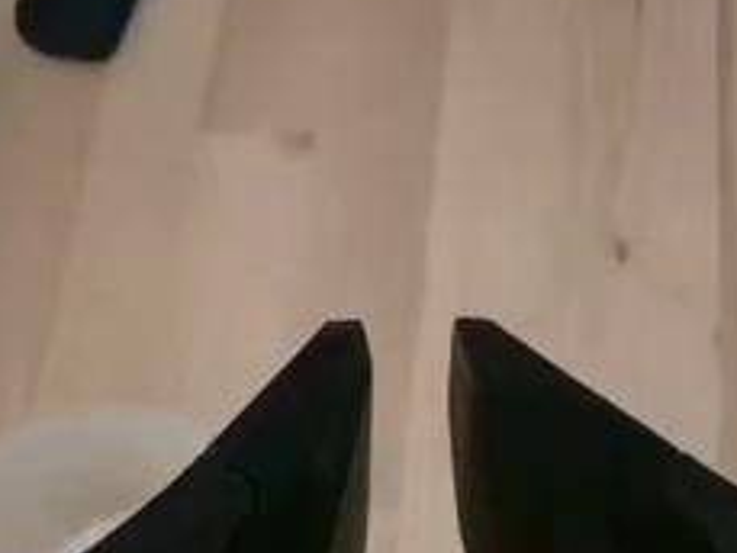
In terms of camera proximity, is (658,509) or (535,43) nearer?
(658,509)

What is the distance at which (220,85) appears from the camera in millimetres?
408

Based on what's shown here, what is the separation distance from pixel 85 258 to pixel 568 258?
0.182 metres

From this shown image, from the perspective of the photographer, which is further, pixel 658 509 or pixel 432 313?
pixel 432 313

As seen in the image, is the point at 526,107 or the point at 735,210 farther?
the point at 526,107

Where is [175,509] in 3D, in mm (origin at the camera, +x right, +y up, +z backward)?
(-12, -15, -67)

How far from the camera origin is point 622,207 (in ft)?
1.154

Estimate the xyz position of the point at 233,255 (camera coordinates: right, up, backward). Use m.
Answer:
(-0.050, 0.008, -0.382)

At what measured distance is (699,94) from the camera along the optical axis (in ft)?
1.172

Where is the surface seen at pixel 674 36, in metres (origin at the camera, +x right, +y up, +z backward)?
(0.107, 0.084, -0.366)

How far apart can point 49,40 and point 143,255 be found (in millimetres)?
103

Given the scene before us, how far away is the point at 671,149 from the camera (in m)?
0.354

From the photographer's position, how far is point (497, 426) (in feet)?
0.282

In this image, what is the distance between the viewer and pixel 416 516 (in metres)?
0.338

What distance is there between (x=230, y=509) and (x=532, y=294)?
0.291m

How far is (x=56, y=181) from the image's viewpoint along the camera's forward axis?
0.414 metres

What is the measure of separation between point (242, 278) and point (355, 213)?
0.047 meters

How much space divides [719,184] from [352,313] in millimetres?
129

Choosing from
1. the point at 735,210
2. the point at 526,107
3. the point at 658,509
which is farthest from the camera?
the point at 526,107

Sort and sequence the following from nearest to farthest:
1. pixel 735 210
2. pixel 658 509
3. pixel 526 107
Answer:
pixel 658 509 → pixel 735 210 → pixel 526 107

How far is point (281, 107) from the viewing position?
0.398 m

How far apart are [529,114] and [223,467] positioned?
12.32 inches

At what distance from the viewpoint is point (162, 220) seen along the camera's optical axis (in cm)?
39.6
